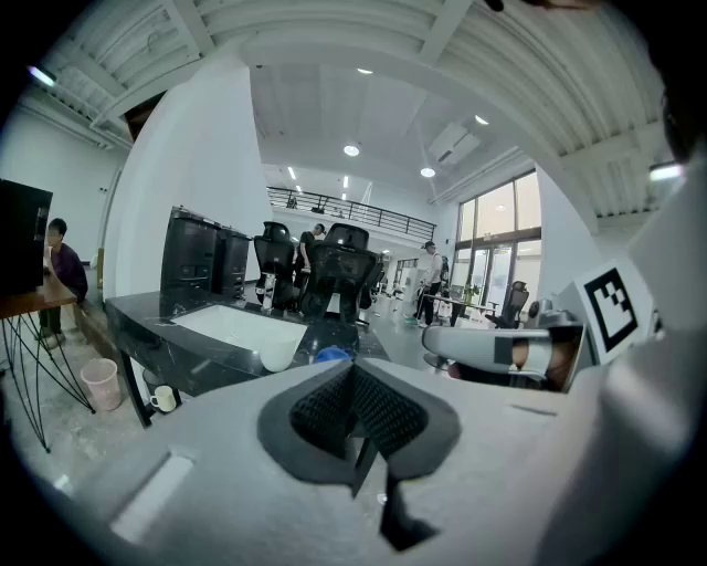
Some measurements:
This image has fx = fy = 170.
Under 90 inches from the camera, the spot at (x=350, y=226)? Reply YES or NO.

YES

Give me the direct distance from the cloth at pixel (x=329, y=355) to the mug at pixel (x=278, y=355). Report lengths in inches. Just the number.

5

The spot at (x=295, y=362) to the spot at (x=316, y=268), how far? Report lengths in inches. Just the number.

36

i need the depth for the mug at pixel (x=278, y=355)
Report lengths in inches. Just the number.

12

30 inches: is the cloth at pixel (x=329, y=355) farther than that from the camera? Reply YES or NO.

NO

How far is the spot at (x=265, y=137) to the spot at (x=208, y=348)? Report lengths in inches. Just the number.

257

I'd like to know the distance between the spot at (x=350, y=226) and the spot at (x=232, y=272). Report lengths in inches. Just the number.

64

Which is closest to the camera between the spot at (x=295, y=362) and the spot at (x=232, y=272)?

spot at (x=295, y=362)

